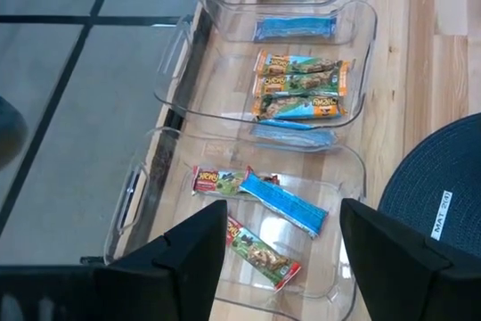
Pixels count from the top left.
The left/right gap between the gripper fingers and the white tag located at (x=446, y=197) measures 0.216m right.
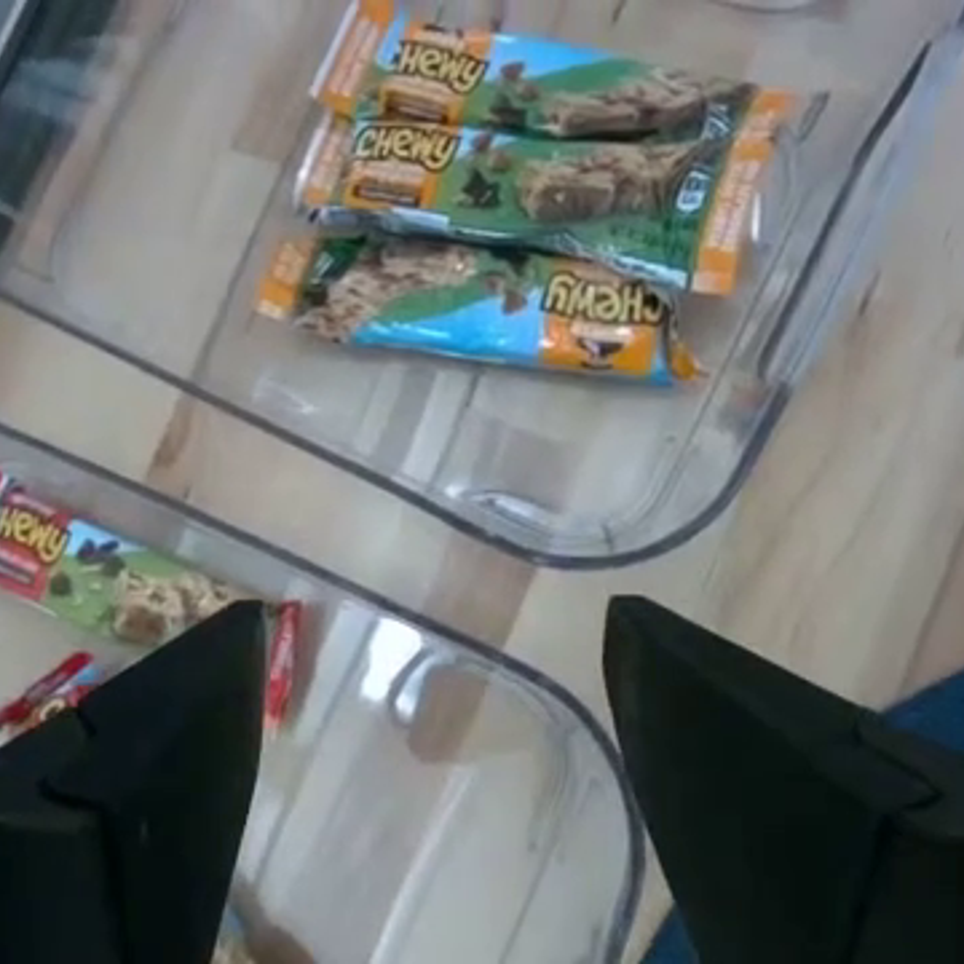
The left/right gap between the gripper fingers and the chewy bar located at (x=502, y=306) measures 0.030m right.
